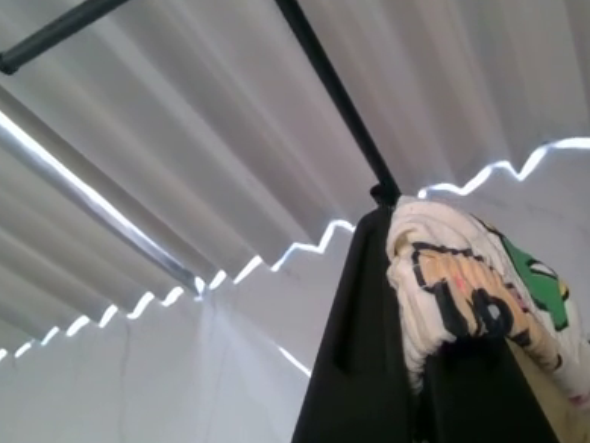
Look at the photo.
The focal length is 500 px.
Relative to the camera, the spot at (246, 201) sits at a depth of 1.53 m.
The distance between the lens and the spot at (152, 214) is 1.59 m.
Comparing the spot at (18, 383) with the spot at (540, 59), the nearer to the camera is the spot at (540, 59).
In this image, the spot at (147, 369) is behind the spot at (261, 146) by roughly 0.41 m.
The spot at (466, 72) lies at roughly 1.25 m from the camera.
